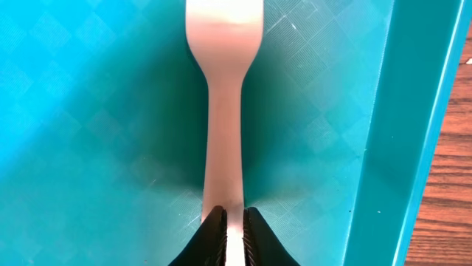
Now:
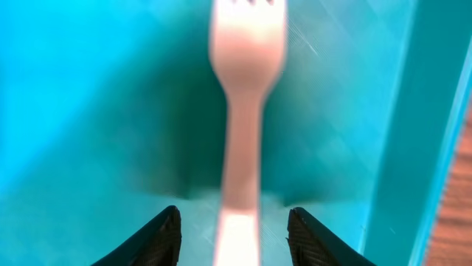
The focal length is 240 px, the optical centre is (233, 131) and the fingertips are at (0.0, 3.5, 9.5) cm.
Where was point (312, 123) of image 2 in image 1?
[296, 104]
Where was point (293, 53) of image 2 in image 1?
[275, 31]
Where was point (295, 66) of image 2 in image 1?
[277, 45]
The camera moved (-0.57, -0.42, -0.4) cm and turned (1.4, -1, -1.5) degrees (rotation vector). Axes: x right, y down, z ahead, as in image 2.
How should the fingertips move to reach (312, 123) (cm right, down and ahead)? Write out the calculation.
In image 1: (296, 104)
Lens distortion: small
Corrected for the turn = (296, 104) rotated by (-1.4, 1, 1.5) degrees = (301, 112)
Disparity in x = 301 - 312 = -11 px
Pixels from centre = 301 - 233 = 68 px
Depth = (focal length × move right - pixels from centre × move ahead) / disparity = (240 × (-0.57) - 68 × (-0.4)) / (-11) = (-136.8 - (-27.2)) / (-11) = -109.6 / (-11) = 10.0 cm
Right of the camera = (x - centre x) × depth / focal length = (312 - 233) × 10.0 / 240 = 3.3 cm
Down from the camera = (y - centre y) × depth / focal length = (123 - 131) × 10.0 / 240 = -0.3 cm
From the fingertips = (right, down, depth) - fingertips = (3.3, -0.3, 10.0) - (0.0, 3.5, 9.5) = (3.3, -3.8, 0.5) cm
Between the fingers? no
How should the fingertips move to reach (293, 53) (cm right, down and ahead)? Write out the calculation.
In image 1: (275, 31)
Lens distortion: small
Corrected for the turn = (275, 31) rotated by (-1.4, 1, 1.5) degrees = (281, 39)
Disparity in y = 39 - 53 = -14 px
Pixels from centre = 39 - 131 = -92 px
Depth = (focal length × move down - pixels from centre × move ahead) / disparity = (240 × (-0.42) - (-92) × (-0.4)) / (-14) = (-100.8 - 36.8) / (-14) = -137.6 / (-14) = 9.8 cm
Right of the camera = (x - centre x) × depth / focal length = (293 - 233) × 9.8 / 240 = 2.5 cm
Down from the camera = (y - centre y) × depth / focal length = (53 - 131) × 9.8 / 240 = -3.2 cm
From the fingertips = (right, down, depth) - fingertips = (2.5, -3.2, 9.8) - (0.0, 3.5, 9.5) = (2.5, -6.7, 0.3) cm
Between the fingers? no
